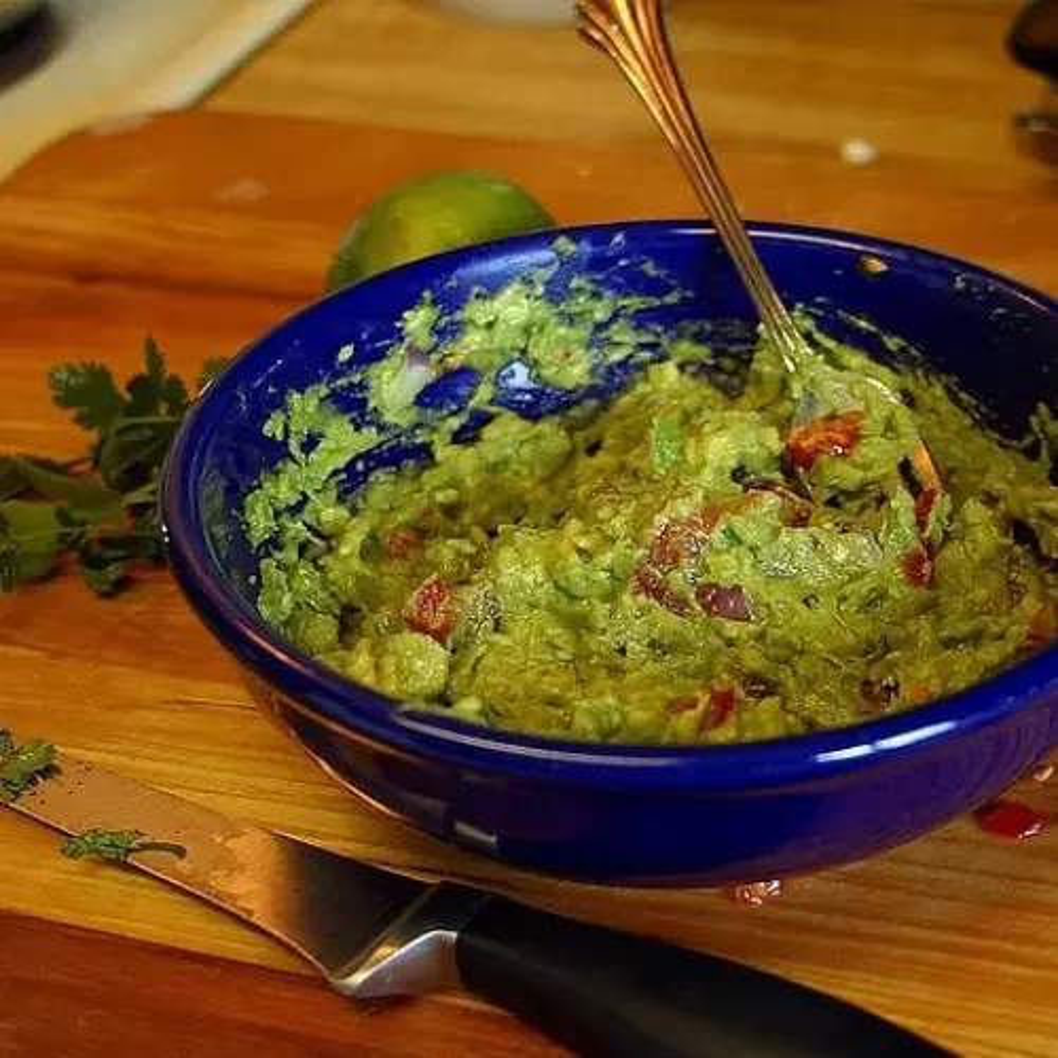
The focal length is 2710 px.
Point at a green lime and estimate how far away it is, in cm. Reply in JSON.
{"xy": [432, 221], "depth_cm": 65.8}
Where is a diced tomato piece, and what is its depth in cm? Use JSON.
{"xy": [824, 439], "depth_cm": 59.7}
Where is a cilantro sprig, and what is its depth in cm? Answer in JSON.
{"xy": [115, 845], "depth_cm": 54.3}
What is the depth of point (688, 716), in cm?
53.1
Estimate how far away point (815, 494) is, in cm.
59.3
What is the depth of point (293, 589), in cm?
58.4
